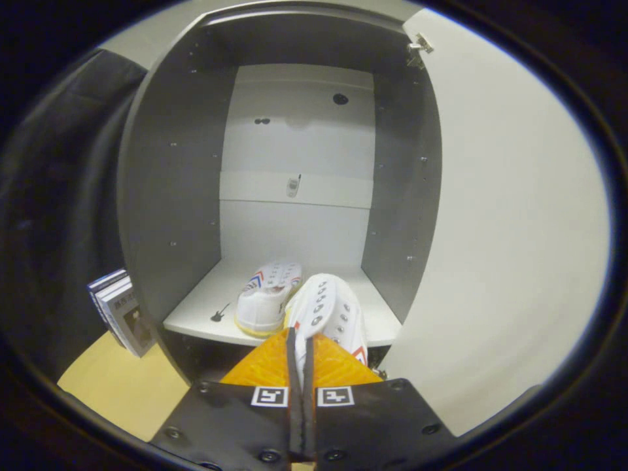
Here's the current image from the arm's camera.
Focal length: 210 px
Prompt: depth of pixel [180, 170]
A rough figure will do.
Response: Approximately 265 millimetres.

Prompt: depth of the open shoe cabinet at [169, 195]
A rough figure will do.
Response: Approximately 244 millimetres.

Prompt: depth of the bottom shelf at [199, 307]
A rough figure will do.
Response: Approximately 264 millimetres.

Prompt: depth of pixel [302, 130]
A rough figure will do.
Response: Approximately 429 millimetres.

Prompt: depth of pixel [414, 373]
A rough figure will do.
Response: Approximately 200 millimetres.

Prompt: depth of pixel [406, 348]
A rough figure will do.
Response: Approximately 237 millimetres.

Prompt: How much more remote from the camera is pixel [267, 199] than pixel [417, 371]? A rough figure will do.
Response: Approximately 267 millimetres.

Prompt: Pixel [295, 229] is how far from the camera? A rough figure will do.
Response: Approximately 486 millimetres.

